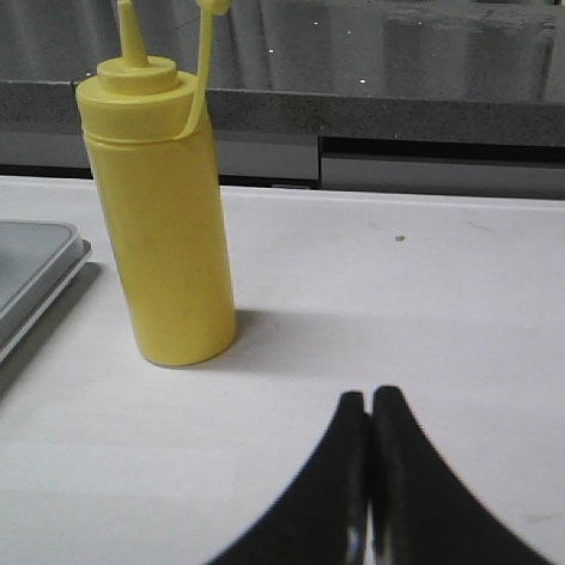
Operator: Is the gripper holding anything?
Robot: No, its black tips are not holding anything.
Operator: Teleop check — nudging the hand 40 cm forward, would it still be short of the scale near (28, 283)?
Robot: no
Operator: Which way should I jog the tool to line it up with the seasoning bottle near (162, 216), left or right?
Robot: left
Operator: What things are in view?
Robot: A yellow squeeze bottle, part of a grey flat object, a pale tabletop, a dark ledge behind it and the black gripper tips.
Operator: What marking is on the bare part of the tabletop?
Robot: There is a small brownish spot toward the back right of the pale surface.
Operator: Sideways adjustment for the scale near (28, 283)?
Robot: left 21.9 cm
